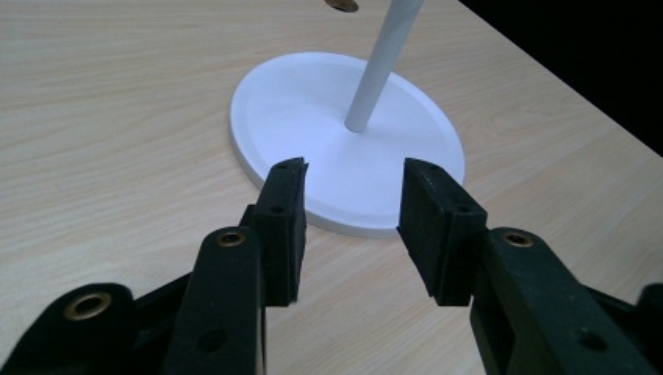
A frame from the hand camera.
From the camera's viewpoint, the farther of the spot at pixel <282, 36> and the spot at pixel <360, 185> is the spot at pixel <282, 36>.
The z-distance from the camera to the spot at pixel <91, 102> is 25.3 centimeters.
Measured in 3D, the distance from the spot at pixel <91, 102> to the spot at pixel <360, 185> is 21.1 centimeters.
